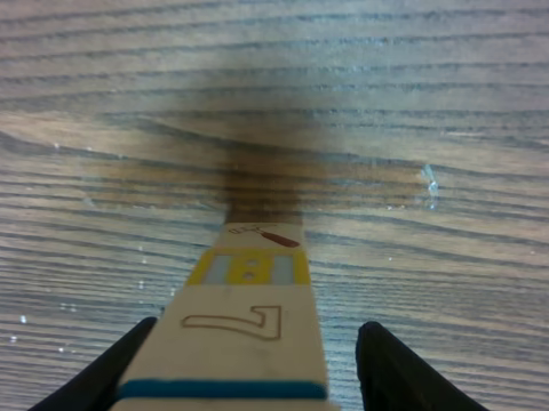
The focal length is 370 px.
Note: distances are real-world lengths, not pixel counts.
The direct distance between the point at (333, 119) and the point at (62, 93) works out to 3.8 inches.
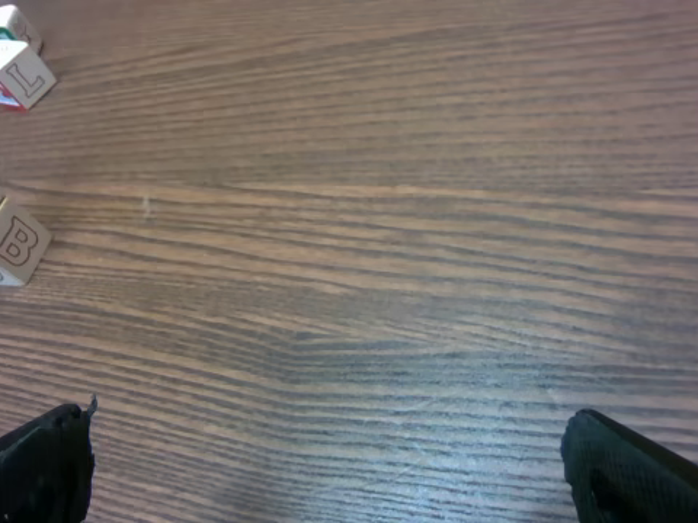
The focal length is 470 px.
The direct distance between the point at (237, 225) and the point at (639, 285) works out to 6.3 inches.
